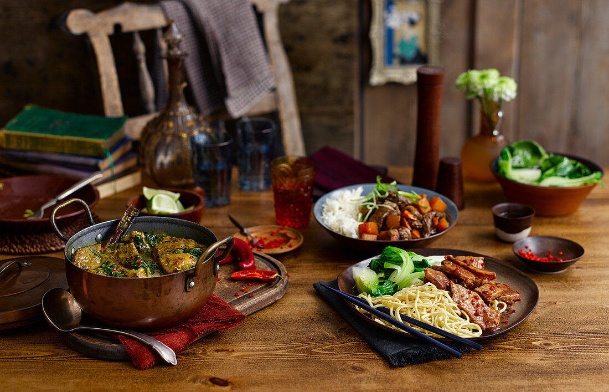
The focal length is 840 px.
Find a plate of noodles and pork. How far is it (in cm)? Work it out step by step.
Pixel: (442, 290)
Edges: (338, 277), (535, 301)
Apparent span = √((535 - 338)² + (301 - 277)²) = 198 px
Physical span ≈ 26.5 cm
Distance = focal length · physical span / apparent span = 840 · 26.5 / 198 = 112.4 cm
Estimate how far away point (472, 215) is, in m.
1.461
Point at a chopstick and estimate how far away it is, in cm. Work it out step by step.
Pixel: (408, 327)
Edges: (321, 285), (480, 349)
Apparent span = √((480 - 321)² + (349 - 285)²) = 171 px
Physical span ≈ 21.1 cm
Distance = focal length · physical span / apparent span = 840 · 21.1 / 171 = 103.6 cm
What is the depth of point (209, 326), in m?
1.059
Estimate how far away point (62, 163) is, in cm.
158.7
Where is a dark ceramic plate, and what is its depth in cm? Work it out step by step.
Pixel: (489, 264)
Edges: (338, 279), (537, 292)
Apparent span = √((537 - 338)² + (292 - 279)²) = 199 px
Physical span ≈ 27.3 cm
Distance = focal length · physical span / apparent span = 840 · 27.3 / 199 = 115.2 cm
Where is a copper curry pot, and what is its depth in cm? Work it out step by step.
Pixel: (144, 292)
Edges: (67, 275), (217, 277)
Apparent span = √((217 - 67)² + (277 - 275)²) = 150 px
Physical span ≈ 18.1 cm
Distance = focal length · physical span / apparent span = 840 · 18.1 / 150 = 101.4 cm
